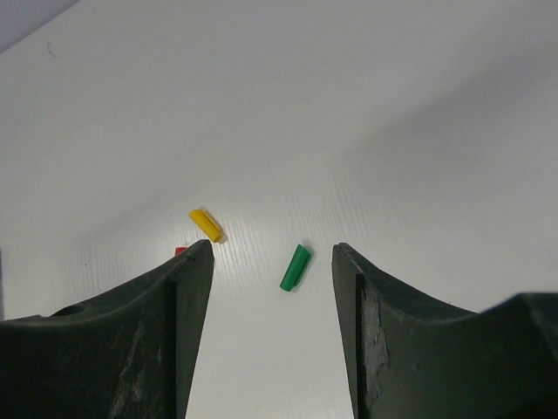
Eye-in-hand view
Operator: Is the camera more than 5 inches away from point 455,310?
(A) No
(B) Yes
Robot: (A) No
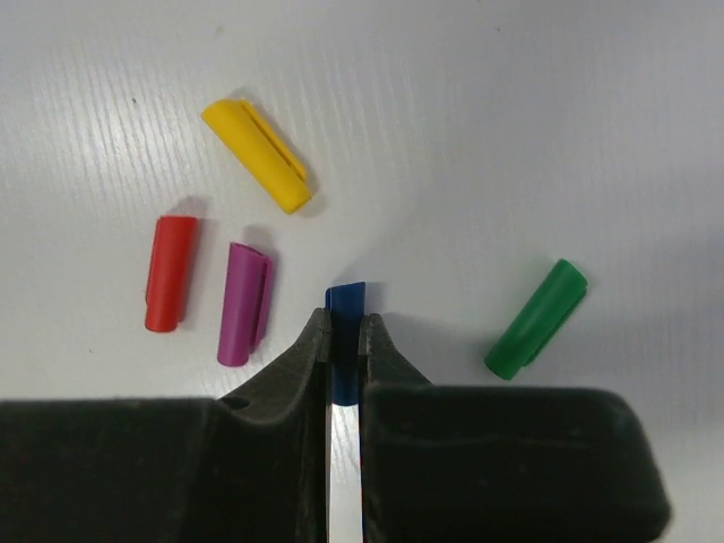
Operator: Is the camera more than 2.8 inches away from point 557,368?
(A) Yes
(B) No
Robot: (A) Yes
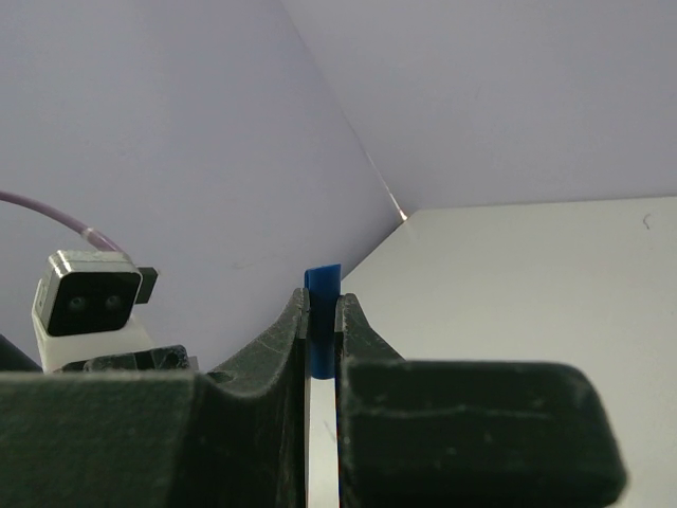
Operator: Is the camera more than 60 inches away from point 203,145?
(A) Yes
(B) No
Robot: (B) No
